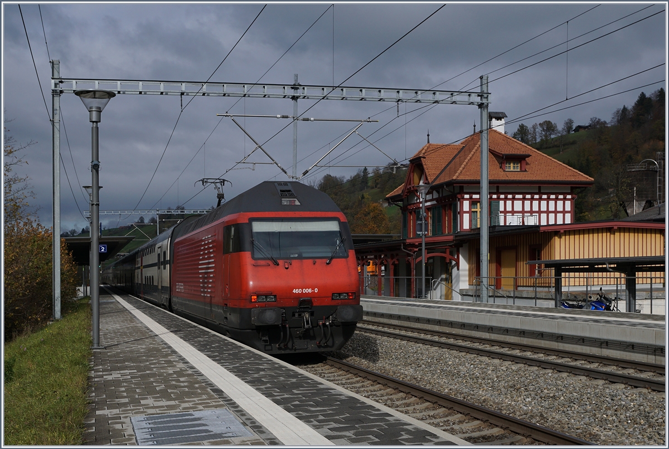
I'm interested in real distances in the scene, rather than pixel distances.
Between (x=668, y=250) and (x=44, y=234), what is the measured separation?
25.7 metres

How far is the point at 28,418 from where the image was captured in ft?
22.0

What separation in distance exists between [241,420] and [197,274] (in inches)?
403

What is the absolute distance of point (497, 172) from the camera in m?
38.3

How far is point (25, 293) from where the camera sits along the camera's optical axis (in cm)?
2308

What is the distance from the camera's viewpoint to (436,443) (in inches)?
214

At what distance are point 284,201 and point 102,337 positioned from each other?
558cm

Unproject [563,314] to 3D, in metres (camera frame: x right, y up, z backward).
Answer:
(6.54, -2.57, -17.89)

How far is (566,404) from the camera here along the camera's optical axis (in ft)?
29.8

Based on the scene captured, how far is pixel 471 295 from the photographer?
1217 inches

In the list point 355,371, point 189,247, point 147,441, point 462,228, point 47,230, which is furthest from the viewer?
point 462,228

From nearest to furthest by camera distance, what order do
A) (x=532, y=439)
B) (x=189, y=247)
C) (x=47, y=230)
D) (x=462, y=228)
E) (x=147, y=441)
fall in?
(x=147, y=441), (x=532, y=439), (x=189, y=247), (x=47, y=230), (x=462, y=228)

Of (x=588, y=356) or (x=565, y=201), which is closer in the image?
(x=588, y=356)

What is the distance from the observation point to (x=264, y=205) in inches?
497

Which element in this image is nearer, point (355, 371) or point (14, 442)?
point (14, 442)

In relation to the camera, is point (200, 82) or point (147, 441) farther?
point (200, 82)

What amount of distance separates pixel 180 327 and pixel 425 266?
986 inches

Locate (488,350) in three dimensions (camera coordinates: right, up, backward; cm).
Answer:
(329, -270, -1345)

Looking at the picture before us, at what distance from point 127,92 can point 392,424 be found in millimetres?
17154

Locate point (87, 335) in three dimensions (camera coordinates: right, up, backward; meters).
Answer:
(-5.68, -2.54, -14.42)

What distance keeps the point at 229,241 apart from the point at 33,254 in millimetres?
14686

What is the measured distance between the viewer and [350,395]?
7.50m

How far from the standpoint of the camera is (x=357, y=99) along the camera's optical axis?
21297 mm
